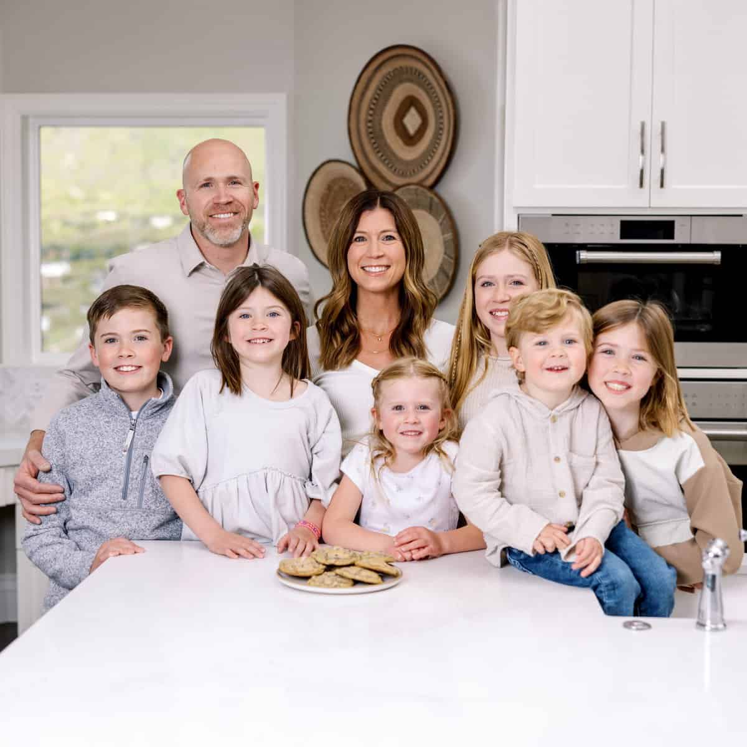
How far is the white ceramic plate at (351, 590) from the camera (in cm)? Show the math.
Opposite edges: (278, 582), (400, 582)
Real size: about 20.4 cm
Size in the image = 400 - 278 = 122 px
Focal length: about 950 px
Distance = focal length * real size / size in the image = 950 * 20.4 / 122 = 158.9 cm
